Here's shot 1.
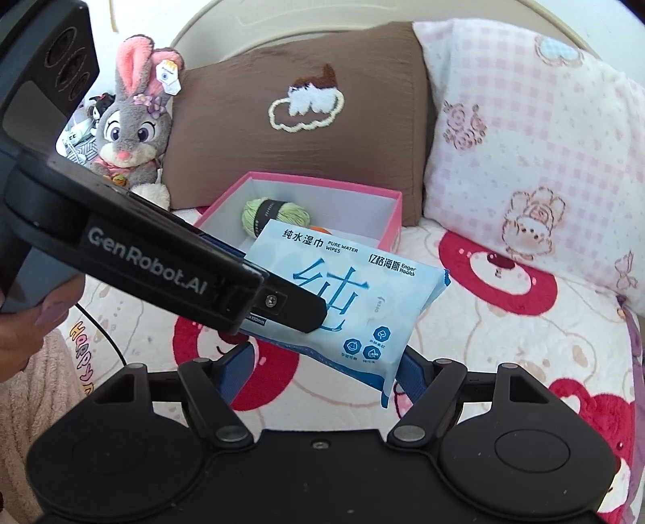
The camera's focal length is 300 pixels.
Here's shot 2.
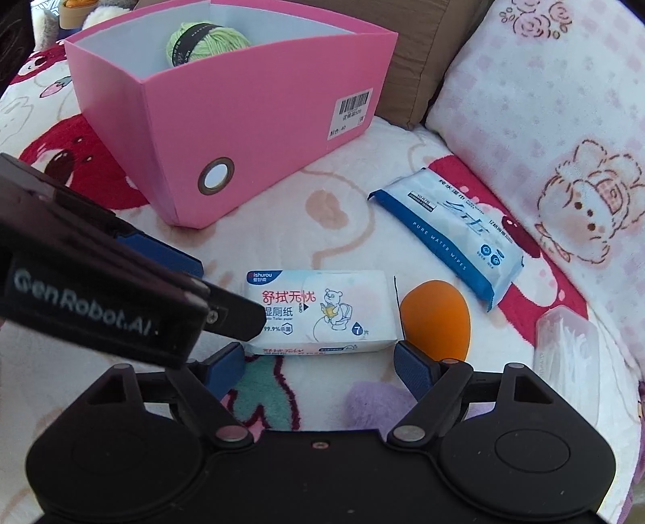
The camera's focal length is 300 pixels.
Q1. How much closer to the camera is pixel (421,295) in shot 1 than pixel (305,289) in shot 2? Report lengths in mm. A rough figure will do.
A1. 23

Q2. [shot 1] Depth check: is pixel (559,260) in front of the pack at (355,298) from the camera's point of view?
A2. nope

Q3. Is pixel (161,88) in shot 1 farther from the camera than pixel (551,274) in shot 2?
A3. yep

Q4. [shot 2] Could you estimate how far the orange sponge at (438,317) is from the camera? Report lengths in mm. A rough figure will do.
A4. 150

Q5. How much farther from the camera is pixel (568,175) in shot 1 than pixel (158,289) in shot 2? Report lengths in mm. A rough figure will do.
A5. 246

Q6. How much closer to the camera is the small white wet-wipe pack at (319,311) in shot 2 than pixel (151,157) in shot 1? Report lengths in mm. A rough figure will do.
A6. 472

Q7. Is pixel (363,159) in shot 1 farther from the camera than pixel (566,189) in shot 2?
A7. yep

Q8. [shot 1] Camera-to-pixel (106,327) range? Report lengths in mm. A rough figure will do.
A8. 452

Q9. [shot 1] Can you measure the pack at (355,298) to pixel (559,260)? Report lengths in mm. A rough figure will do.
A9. 462

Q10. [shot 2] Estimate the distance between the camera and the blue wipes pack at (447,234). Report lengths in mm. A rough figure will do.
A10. 195

